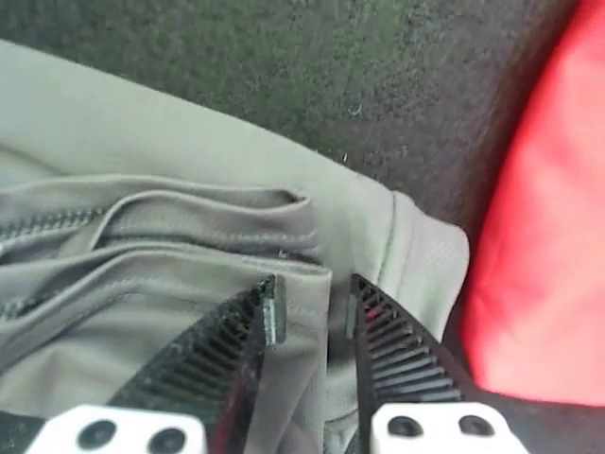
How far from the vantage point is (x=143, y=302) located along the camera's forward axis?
0.138 meters

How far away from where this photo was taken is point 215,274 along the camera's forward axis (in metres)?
0.136

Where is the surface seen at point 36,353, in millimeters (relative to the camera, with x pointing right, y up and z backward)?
(-82, -41, -135)

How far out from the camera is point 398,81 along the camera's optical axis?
0.139m

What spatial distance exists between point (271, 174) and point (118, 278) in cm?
5.8

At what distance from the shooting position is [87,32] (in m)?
0.132

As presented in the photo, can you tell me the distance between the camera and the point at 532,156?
0.130 meters

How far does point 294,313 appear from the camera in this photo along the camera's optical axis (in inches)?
5.52

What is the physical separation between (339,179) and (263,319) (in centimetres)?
4.8

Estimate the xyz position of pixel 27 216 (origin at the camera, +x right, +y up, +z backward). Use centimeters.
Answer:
(-8.1, 0.1, -12.9)

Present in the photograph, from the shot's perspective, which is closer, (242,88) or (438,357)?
(438,357)

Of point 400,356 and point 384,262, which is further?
point 384,262

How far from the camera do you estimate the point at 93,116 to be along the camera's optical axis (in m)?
0.127

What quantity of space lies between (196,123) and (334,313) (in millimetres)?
75

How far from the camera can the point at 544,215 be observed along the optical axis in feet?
0.417

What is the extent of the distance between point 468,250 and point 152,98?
0.376 ft

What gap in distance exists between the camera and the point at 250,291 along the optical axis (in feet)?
0.410

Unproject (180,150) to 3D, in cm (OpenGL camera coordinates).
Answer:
(-3.5, 2.1, -12.9)

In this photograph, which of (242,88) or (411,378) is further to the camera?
(242,88)

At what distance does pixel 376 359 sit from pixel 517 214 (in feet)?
0.225

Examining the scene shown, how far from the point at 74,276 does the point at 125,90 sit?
0.191ft
